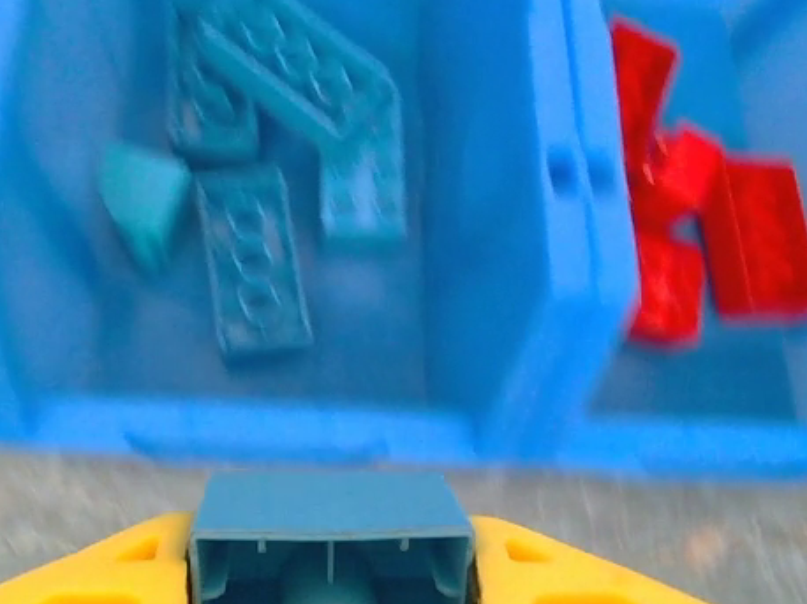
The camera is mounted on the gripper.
Query: Any idea how wide the square teal brick near (145, 184) is? No need to be exact. Don't use digits.
Result: twenty-seven millimetres
Query: What distance separates the blue lego near (309, 562) from the camera? No need to be exact. Don't use digits.
Result: eighty-two millimetres
